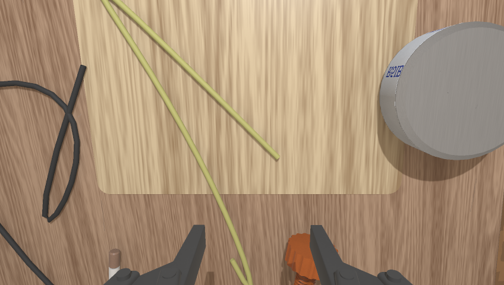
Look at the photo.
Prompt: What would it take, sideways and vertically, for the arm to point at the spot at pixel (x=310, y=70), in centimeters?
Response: 3.8 centimetres right and 7.4 centimetres up

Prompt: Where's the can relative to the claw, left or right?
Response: right

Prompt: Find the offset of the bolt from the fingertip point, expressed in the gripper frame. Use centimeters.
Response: 3.1 centimetres right, 5.6 centimetres down and 6.3 centimetres forward

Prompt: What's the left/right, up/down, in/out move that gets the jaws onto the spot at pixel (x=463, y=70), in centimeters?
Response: 12.3 centimetres right, 7.3 centimetres up and 6.3 centimetres forward

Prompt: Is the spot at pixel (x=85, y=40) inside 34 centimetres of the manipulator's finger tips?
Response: yes

